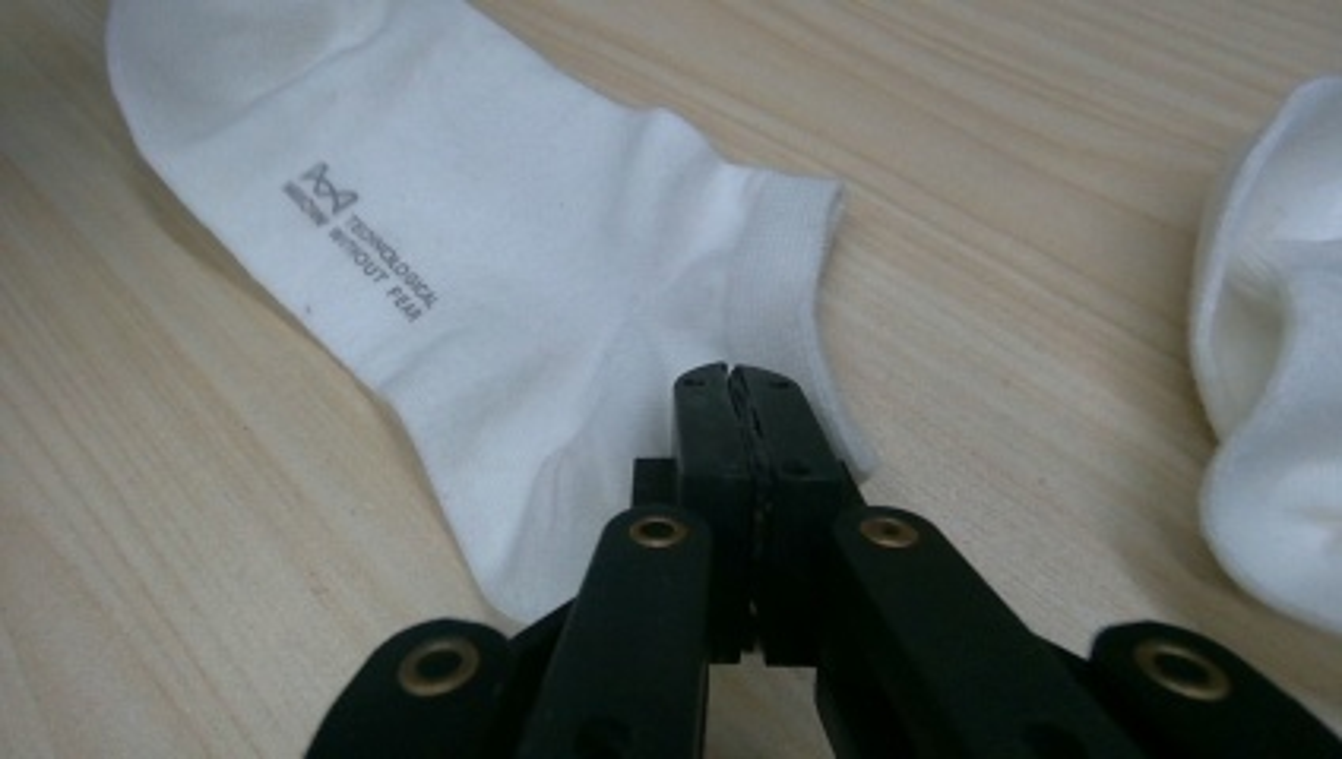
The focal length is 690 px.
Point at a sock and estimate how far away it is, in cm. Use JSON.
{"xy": [1270, 251], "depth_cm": 10.6}
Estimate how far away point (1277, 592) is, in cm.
9.0
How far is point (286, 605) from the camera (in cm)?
10.8
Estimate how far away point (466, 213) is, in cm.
12.7
